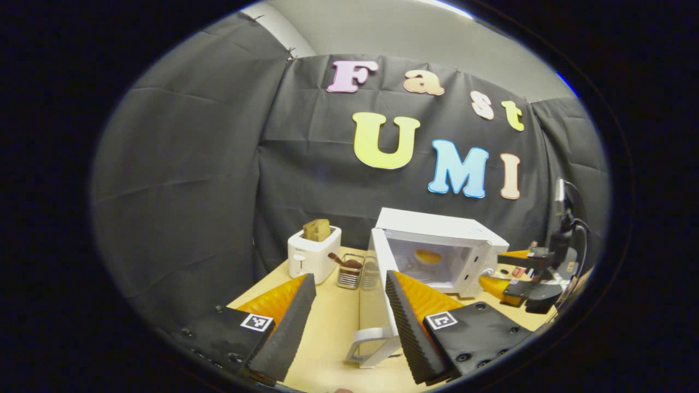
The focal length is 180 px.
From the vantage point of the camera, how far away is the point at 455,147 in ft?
2.67

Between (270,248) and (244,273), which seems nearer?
(244,273)

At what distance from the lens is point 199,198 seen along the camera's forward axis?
0.52 m

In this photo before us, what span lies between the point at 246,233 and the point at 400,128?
1.05 m

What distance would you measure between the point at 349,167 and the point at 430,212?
507mm

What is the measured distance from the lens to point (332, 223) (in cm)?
89.7

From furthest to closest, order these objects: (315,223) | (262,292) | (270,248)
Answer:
(270,248), (315,223), (262,292)

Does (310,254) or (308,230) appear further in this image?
(308,230)

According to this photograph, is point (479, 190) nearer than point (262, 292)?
No

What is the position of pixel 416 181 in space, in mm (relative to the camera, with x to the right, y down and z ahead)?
(348, -109, 859)

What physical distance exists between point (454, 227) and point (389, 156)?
1.689 ft

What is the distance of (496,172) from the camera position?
770mm

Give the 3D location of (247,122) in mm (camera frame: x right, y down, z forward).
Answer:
(-524, -449, 697)

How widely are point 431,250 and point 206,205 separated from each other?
98.5 centimetres

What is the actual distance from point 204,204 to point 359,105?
0.96m

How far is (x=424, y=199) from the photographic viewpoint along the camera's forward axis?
0.86 m

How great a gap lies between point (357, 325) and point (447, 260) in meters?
0.47

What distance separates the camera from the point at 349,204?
0.89 metres

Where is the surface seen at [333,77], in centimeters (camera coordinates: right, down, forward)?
(-10.2, -86.5, 83.1)

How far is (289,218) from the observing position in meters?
0.91

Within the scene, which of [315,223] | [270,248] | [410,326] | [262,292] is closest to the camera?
[410,326]

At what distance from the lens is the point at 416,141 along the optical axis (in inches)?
33.25

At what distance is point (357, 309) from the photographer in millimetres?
426
